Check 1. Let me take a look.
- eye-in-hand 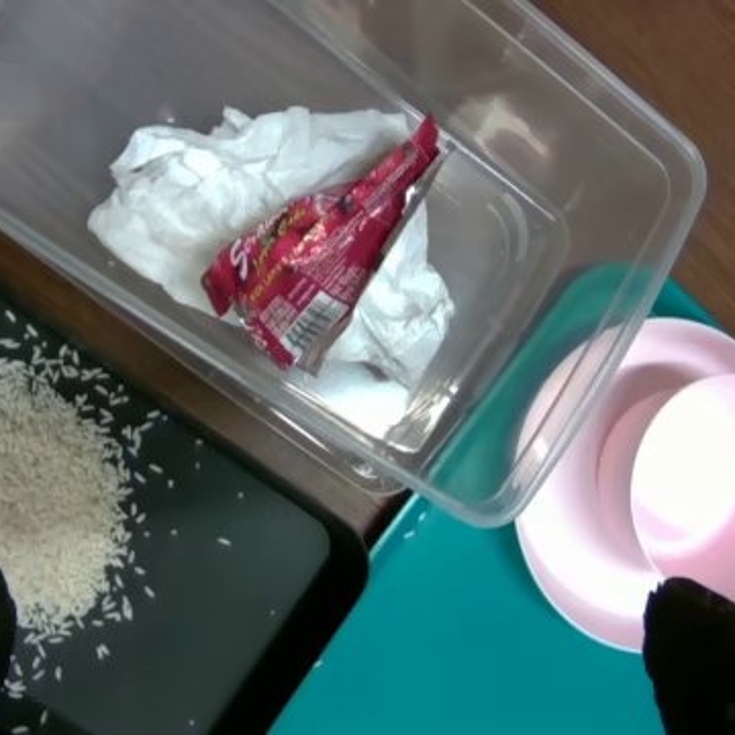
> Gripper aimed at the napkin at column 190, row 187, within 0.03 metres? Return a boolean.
False
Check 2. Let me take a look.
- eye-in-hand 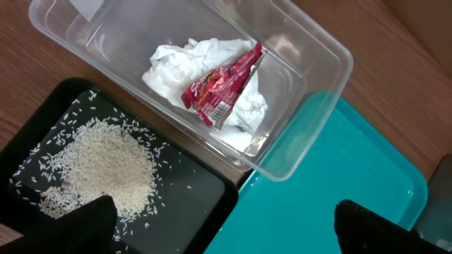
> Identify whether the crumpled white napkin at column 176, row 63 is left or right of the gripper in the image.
Left
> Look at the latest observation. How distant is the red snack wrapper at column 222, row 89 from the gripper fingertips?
0.227 metres
